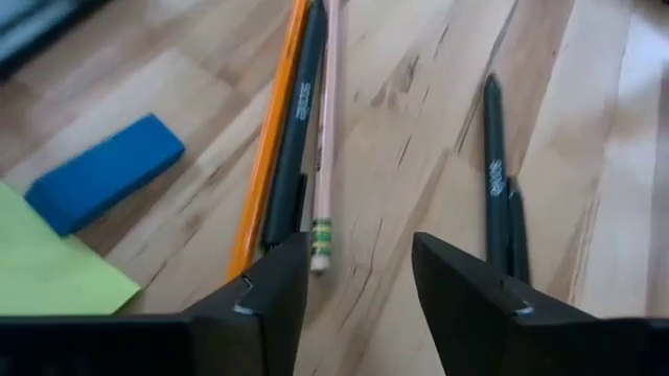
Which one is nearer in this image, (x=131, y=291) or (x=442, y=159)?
(x=131, y=291)

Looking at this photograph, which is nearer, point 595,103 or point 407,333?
point 407,333

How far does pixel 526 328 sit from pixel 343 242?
0.089 meters

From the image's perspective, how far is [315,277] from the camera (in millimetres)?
130

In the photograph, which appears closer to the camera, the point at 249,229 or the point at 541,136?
the point at 249,229

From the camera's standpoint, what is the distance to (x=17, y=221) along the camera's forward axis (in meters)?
0.106

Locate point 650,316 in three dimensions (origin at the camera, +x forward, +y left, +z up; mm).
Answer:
(172, -161, -65)

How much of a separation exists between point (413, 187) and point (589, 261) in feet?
0.331

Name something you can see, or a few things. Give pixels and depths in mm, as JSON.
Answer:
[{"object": "small blue block", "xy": [105, 171], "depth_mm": 117}, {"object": "orange pencil", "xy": [274, 136], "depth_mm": 144}, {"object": "pale pencil", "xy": [333, 104], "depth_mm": 162}, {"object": "dark pen", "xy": [300, 115], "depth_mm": 150}]

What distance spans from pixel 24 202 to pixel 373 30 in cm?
17.5

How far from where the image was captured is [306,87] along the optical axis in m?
0.158

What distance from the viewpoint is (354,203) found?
0.146 meters

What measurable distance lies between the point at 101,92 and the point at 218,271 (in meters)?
0.086

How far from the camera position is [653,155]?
221 mm

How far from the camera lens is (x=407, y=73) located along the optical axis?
0.185 m

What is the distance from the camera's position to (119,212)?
0.119 meters

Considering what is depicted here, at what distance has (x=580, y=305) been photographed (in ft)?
0.521

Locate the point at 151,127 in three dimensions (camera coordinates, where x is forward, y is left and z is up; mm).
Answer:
(128, 71, 24)
